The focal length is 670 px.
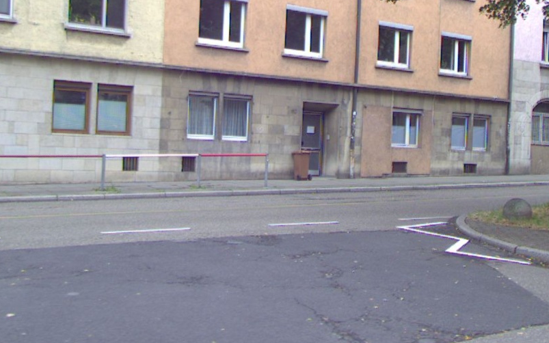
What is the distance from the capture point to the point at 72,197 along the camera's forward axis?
1488cm

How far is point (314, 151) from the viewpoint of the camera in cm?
2320

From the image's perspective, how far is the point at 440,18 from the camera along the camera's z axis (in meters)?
25.4

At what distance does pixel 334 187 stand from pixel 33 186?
26.9ft

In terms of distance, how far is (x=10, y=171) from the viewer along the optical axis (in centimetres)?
1719

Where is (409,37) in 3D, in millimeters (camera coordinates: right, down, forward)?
(4901, -4706, 24564)

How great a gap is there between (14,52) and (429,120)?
1502cm

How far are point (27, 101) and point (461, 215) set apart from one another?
36.9ft

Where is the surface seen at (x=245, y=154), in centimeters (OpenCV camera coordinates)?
(-90, -53, 2100)

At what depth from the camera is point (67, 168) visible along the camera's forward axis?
18.0 m

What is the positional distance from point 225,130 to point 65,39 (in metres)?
5.80

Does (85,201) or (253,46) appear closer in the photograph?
(85,201)

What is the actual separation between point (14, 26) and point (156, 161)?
17.1 ft

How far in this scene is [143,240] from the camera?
8.89m

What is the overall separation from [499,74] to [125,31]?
52.1ft

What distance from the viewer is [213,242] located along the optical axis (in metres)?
8.96

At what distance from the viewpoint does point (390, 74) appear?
2414cm

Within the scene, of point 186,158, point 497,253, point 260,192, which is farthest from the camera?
point 186,158

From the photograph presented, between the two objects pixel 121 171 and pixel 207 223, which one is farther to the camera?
pixel 121 171

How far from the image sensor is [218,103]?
2037cm

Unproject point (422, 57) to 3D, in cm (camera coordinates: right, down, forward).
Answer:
(545, -406, 2497)

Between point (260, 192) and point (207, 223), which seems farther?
point (260, 192)

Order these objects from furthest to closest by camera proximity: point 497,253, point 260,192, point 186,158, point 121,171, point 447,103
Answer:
point 447,103 > point 186,158 > point 121,171 > point 260,192 > point 497,253
